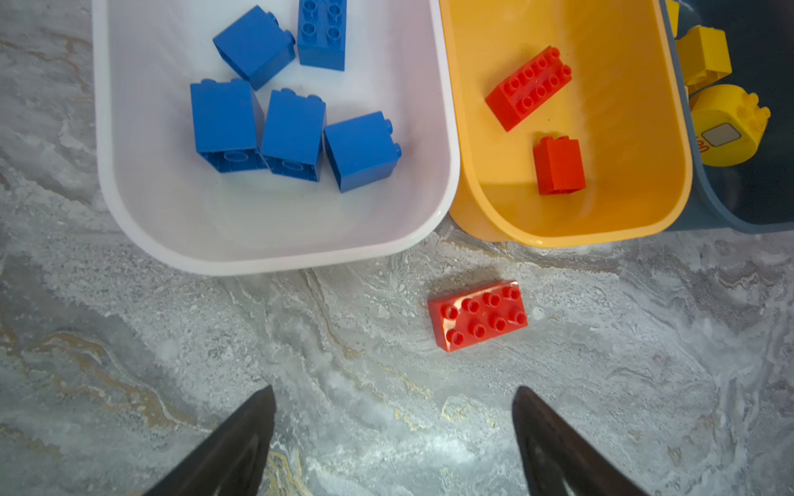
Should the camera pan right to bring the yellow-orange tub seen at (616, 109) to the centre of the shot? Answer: Yes.
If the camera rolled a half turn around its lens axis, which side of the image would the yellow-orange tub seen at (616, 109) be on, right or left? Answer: Left.
